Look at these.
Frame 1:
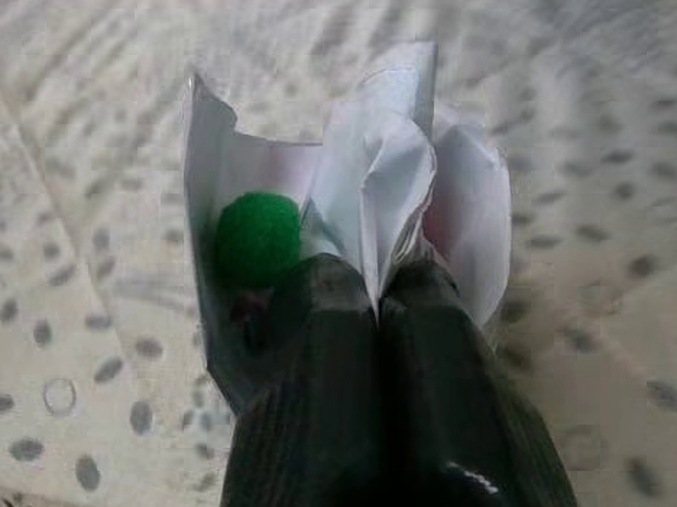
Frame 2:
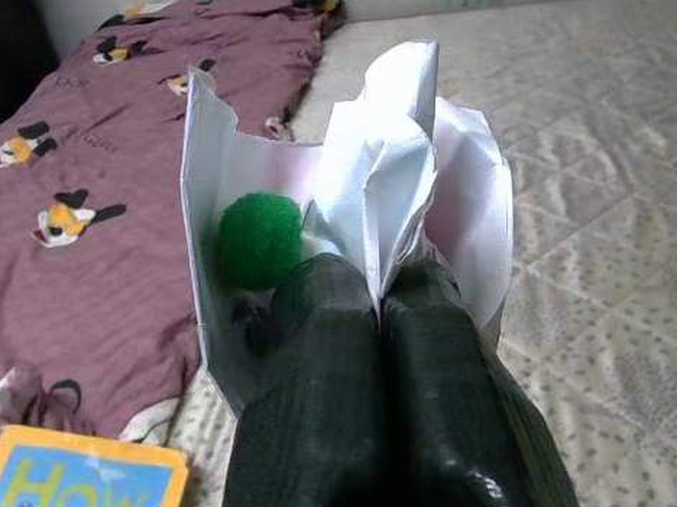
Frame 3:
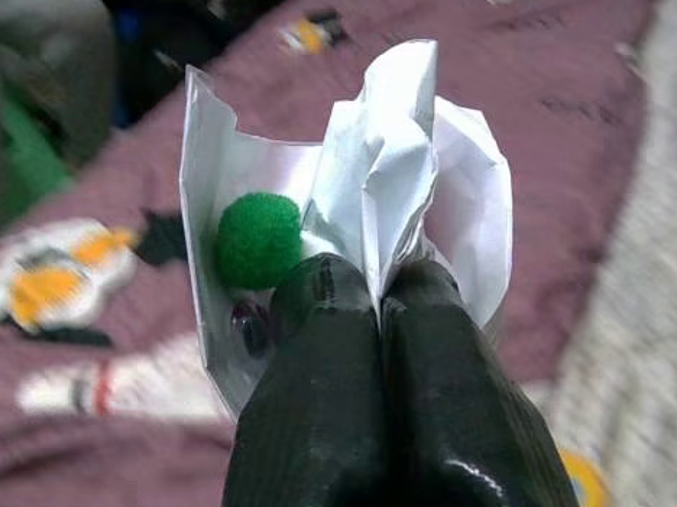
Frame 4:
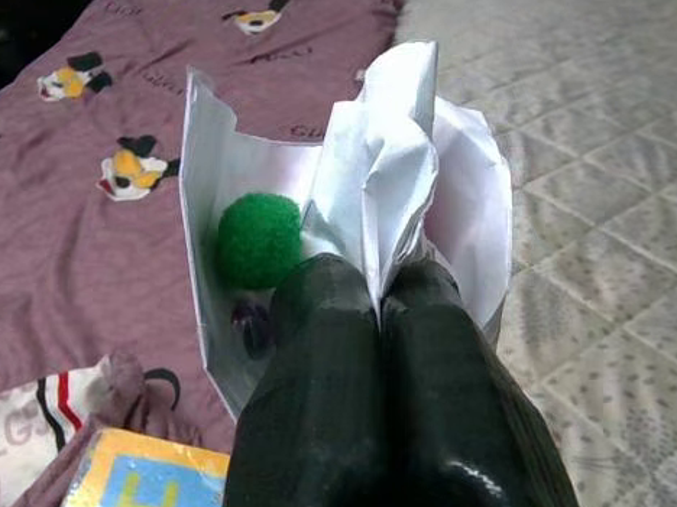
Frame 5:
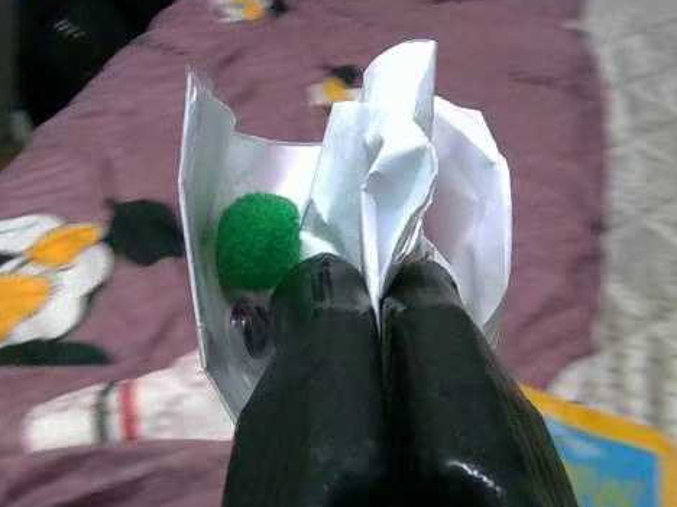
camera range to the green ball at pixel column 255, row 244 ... 103 millimeters
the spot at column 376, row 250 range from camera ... 90 millimeters
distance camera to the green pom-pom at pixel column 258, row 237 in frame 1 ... 102 millimeters
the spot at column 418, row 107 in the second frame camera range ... 99 millimeters
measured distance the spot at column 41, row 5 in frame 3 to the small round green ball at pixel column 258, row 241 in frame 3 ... 1080 millimeters
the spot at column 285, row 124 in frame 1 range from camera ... 228 millimeters
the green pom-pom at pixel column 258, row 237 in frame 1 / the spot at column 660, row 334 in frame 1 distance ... 108 millimeters
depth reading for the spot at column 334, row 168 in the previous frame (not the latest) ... 110 millimeters
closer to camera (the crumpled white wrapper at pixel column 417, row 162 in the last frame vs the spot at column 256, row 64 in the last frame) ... the crumpled white wrapper at pixel column 417, row 162 in the last frame
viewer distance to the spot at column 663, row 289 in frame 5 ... 520 millimeters
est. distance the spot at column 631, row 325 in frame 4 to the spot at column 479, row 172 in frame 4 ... 481 millimeters
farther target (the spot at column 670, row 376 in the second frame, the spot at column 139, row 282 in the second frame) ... the spot at column 139, row 282 in the second frame
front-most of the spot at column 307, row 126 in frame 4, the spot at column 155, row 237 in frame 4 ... the spot at column 155, row 237 in frame 4
